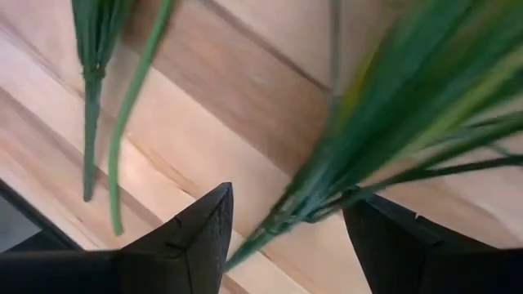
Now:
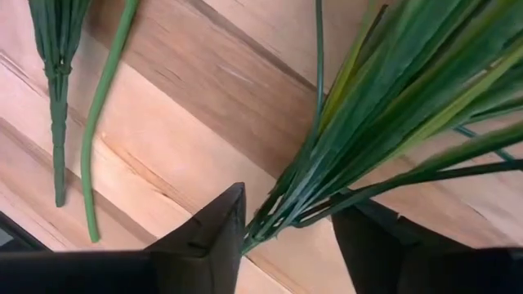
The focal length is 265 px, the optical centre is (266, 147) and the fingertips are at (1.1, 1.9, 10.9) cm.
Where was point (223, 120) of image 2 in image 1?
[241, 120]
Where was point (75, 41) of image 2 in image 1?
[112, 48]
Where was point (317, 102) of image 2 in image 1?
[329, 102]
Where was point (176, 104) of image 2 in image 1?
[198, 105]
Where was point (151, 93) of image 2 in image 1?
[177, 95]
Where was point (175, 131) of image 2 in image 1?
[196, 130]
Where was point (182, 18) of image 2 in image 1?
[208, 26]
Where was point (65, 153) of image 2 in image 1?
[95, 152]
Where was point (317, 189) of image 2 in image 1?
[328, 187]
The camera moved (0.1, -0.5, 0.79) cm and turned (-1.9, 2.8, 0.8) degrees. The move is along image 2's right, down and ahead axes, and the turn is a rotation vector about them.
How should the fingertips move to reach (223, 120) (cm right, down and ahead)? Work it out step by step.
In image 1: (241, 120)
Lens distortion: small
Corrected for the turn = (241, 120) rotated by (1.9, -2.8, -0.8) degrees = (227, 111)
Parallax in y = 111 - 120 = -9 px, too small to triangulate
Depth ≈ 11.6 cm
Right of the camera = (x - centre x) * depth / focal length = (223 - 266) * 11.6 / 265 = -1.9 cm
Down from the camera = (y - centre y) * depth / focal length = (120 - 147) * 11.6 / 265 = -1.2 cm
From the fingertips = (right, down, depth) - fingertips = (-1.9, -1.2, 11.6) - (1.1, 1.9, 10.9) = (-3.0, -3.1, 0.7) cm
Between the fingers? no
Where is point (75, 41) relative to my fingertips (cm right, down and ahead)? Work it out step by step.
In image 1: (112, 48)
Lens distortion: small
Corrected for the turn = (112, 48) rotated by (1.9, -2.8, -0.8) degrees = (90, 37)
Parallax in x = 90 - 75 = 15 px
Pixels from centre = 90 - 266 = -176 px
Depth = (focal length * move right - pixels from centre * move ahead) / parallax = (265 * 0.1 - (-176) * 0.79) / 15 = (26.5 - (-139.04)) / 15 = 165.54 / 15 = 11.0 cm
Right of the camera = (x - centre x) * depth / focal length = (75 - 266) * 11.0 / 265 = -7.9 cm
Down from the camera = (y - centre y) * depth / focal length = (41 - 147) * 11.0 / 265 = -4.4 cm
From the fingertips = (right, down, depth) - fingertips = (-7.9, -4.4, 11.0) - (1.1, 1.9, 10.9) = (-9.0, -6.3, 0.1) cm
Between the fingers? no
